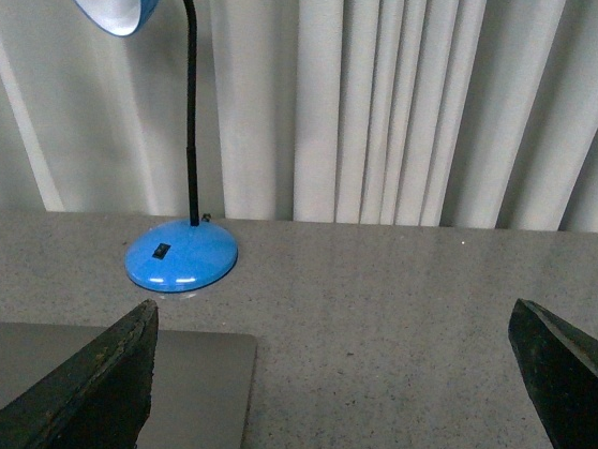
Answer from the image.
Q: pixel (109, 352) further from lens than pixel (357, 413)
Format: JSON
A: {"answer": false}
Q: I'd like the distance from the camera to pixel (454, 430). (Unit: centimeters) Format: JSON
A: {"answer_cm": 35.5}
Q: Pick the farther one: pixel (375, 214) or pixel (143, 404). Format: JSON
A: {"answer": "pixel (375, 214)"}
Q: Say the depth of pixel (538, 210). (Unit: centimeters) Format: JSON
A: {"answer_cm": 61.6}
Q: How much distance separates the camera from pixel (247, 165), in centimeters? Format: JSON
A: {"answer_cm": 58.7}
